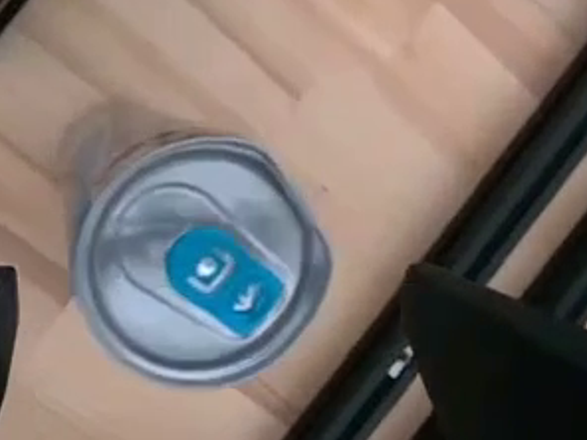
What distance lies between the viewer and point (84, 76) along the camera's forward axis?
23.6 centimetres

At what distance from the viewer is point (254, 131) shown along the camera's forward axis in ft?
0.883

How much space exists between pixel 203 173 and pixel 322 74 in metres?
0.164

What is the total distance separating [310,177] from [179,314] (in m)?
0.165

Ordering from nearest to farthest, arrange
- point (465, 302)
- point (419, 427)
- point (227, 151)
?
point (465, 302) → point (227, 151) → point (419, 427)

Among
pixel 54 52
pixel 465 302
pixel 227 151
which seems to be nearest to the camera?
pixel 465 302

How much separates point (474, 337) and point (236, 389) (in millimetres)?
207

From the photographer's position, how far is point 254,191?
129mm

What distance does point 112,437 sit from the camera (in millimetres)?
269

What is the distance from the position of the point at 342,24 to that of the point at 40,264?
16.0 cm

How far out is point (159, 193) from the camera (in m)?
0.120

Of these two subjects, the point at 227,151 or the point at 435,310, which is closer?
the point at 435,310

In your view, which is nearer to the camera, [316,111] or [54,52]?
[54,52]

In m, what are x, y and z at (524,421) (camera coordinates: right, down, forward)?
(0.027, 0.024, 0.087)

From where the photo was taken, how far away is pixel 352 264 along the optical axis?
0.982 feet

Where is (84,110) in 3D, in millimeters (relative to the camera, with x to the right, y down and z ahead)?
(-82, -43, 239)

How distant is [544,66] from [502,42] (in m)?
0.025

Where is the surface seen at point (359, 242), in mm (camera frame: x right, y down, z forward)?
(27, 10, 299)

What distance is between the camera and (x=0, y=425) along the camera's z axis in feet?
0.815

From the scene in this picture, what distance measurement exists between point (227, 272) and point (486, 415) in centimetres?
5.3

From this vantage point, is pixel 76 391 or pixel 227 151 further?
pixel 76 391

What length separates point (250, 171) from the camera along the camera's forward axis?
128mm

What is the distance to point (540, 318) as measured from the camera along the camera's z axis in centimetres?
9.2
